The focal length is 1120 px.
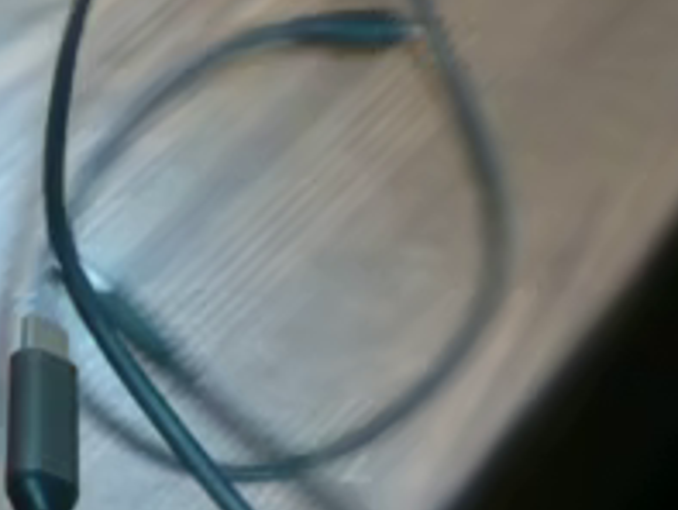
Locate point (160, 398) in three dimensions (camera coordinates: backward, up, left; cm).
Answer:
(-30.7, -4.0, 5.0)

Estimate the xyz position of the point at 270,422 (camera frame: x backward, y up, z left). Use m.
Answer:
(-0.316, -0.047, 0.020)

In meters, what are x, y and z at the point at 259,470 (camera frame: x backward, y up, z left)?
(-0.312, -0.059, 0.023)

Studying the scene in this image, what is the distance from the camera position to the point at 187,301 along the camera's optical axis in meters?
0.32

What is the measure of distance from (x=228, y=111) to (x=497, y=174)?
8.5cm

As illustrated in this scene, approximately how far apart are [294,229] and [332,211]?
0.51 inches

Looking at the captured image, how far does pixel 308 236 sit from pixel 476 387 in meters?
0.07

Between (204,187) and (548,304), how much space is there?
109mm

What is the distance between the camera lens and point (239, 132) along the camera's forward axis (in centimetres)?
33.3

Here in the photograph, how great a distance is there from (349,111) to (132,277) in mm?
85

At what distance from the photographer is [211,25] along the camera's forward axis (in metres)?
0.34

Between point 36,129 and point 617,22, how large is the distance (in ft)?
0.63

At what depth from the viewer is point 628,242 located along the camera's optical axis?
14.48 inches

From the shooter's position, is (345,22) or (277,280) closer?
(277,280)

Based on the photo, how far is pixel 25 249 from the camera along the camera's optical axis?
0.30m

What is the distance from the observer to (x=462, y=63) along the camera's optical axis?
14.31 inches

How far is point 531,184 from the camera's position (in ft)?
1.19

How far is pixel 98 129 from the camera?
319mm

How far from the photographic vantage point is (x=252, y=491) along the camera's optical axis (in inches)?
12.22

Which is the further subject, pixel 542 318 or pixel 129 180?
pixel 542 318

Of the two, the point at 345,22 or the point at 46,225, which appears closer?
the point at 46,225
